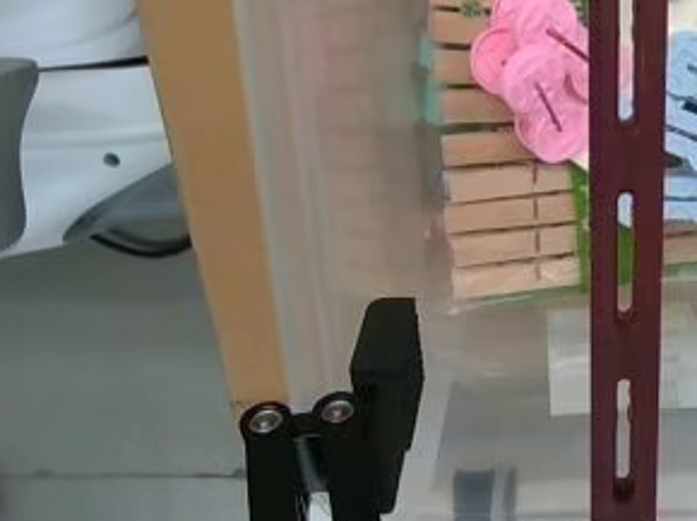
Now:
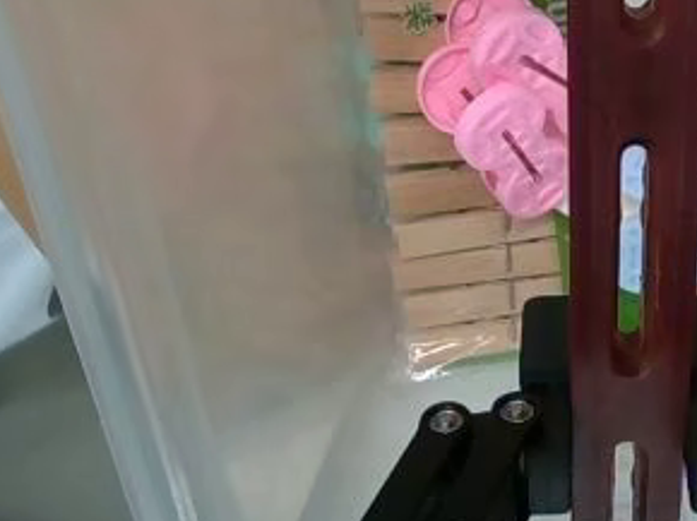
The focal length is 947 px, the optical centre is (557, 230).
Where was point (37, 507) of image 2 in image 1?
out of view
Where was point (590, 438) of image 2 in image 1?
moved
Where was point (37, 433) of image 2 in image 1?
out of view
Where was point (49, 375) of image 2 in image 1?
[2, 281]
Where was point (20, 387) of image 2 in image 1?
out of view
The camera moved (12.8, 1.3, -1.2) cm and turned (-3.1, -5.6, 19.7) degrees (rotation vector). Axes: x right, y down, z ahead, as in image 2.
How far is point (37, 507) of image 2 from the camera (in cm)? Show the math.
Same point in image 1: out of view, so can't triangulate
Depth by eye ≈ 111.8 cm
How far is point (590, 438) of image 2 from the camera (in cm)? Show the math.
Same point in image 1: it moved, so can't triangulate
Depth by eye ≈ 16.1 cm
